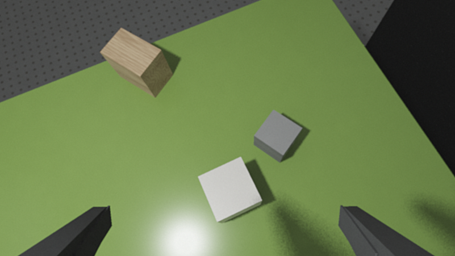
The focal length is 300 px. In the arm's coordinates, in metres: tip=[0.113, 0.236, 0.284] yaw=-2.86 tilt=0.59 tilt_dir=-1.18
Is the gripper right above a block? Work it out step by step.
Block: pixel (276, 135)
Spot straight below the gripper: (240, 226)
Gap right in the picture: about 0.048 m
Gap up in the picture: about 0.105 m
Picture right, in the arm's axes = (cos(yaw), sin(yaw)) = (cos(-2.86), sin(-2.86)) = (-0.961, -0.278)
Picture up, in the arm's axes = (-sin(yaw), cos(yaw)) = (0.278, -0.961)
Move = gap right * picture right + gap up * picture up = 0.048 * (-0.961, -0.278) + 0.105 * (0.278, -0.961) = (-0.017, -0.114) m
New position = tip + move = (0.113, 0.236) + (-0.017, -0.114) = (0.096, 0.122) m
Length of the move = sqrt((-0.017)^2 + (-0.114)^2) = 0.115 m
Lined up (within 0.02 m)? 0.115 >= 0.02, so no
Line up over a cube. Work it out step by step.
Cube: pixel (230, 190)
Spot straight below the gripper: (240, 226)
Gap right in the picture: about -0.010 m
Gap up in the picture: about 0.038 m
Picture right, in the arm's axes = (cos(yaw), sin(yaw)) = (cos(-2.86), sin(-2.86)) = (-0.961, -0.278)
Picture up, in the arm's axes = (-sin(yaw), cos(yaw)) = (0.278, -0.961)
Move = gap right * picture right + gap up * picture up = -0.010 * (-0.961, -0.278) + 0.038 * (0.278, -0.961) = (0.020, -0.034) m
New position = tip + move = (0.113, 0.236) + (0.020, -0.034) = (0.133, 0.202) m
Length of the move = sqrt(0.020^2 + (-0.034)^2) = 0.039 m
Lined up before moving (within 0.02 m)? 0.039 >= 0.02, so no
